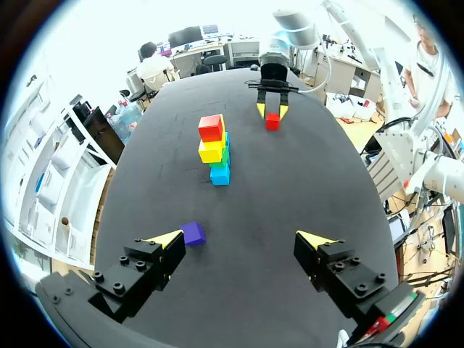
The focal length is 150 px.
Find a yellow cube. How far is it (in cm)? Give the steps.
Position in the image: (210, 150)
Opposite edges: (198, 151), (222, 151)
Apparent span = 222 - 198 = 24 px
True span ≈ 3.7 cm
Distance = focal length * true span / apparent span = 150 * 3.7 / 24 = 23.1 cm
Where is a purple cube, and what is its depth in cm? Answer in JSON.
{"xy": [193, 233], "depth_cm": 21.4}
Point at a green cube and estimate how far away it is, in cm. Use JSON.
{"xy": [221, 164], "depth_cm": 26.2}
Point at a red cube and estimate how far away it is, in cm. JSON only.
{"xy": [210, 127], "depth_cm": 20.7}
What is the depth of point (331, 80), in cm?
138.6
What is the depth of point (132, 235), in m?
0.24
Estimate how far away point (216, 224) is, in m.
0.25
